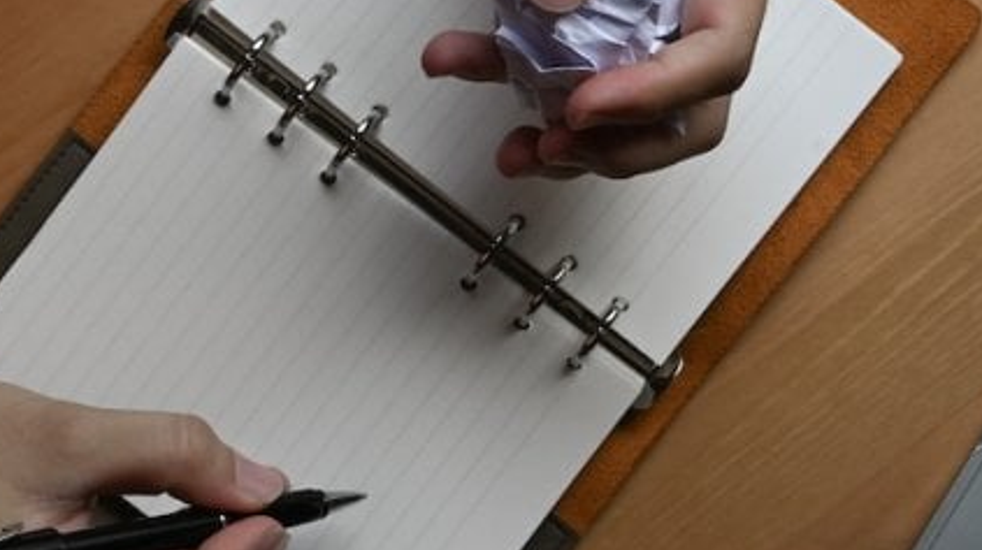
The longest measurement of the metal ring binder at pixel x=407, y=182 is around seventeen centimetres.
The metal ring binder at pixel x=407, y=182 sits seventy-nine centimetres from the camera.
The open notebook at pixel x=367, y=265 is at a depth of eighty centimetres.
